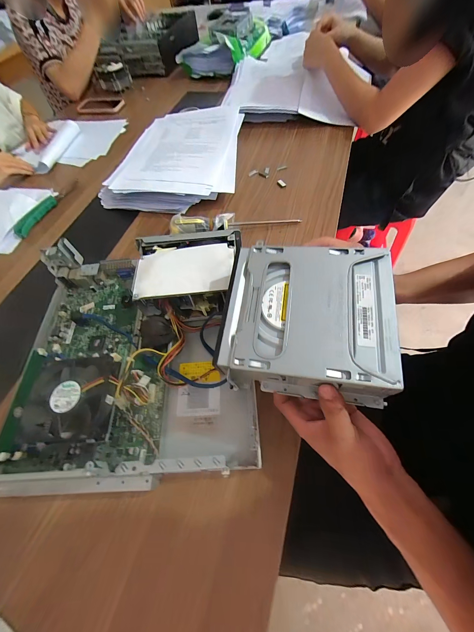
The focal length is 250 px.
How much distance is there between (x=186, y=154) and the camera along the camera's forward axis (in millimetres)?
561

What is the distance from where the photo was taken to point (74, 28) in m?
0.813

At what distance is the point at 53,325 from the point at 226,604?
420 mm

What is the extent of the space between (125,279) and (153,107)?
76.1 cm

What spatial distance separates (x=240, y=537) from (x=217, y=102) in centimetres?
116.2

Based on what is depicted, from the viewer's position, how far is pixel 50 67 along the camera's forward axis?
0.746m

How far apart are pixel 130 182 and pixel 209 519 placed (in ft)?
1.930

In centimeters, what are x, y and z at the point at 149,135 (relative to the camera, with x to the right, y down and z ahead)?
(-21.7, -44.6, 61.4)

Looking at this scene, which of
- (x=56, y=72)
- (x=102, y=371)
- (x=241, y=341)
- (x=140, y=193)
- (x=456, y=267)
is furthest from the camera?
(x=56, y=72)

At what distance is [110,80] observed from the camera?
0.782 meters

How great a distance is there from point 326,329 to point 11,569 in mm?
424

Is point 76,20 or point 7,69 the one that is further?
point 7,69

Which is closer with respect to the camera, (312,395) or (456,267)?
(312,395)

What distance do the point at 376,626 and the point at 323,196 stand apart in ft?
3.708

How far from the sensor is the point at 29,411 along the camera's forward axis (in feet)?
0.906

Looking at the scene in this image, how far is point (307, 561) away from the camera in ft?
1.255

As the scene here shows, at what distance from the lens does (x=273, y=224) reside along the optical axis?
0.493m

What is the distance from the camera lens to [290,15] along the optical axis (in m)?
1.068

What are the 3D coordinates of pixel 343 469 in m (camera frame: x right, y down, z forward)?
(0.101, 0.146, 0.235)

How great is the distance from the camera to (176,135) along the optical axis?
0.598 metres

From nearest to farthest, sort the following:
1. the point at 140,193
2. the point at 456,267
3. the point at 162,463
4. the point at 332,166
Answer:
the point at 162,463 → the point at 456,267 → the point at 140,193 → the point at 332,166

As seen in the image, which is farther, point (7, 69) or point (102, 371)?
point (7, 69)

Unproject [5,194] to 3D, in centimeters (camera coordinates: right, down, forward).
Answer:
(-53.4, -28.0, 57.1)
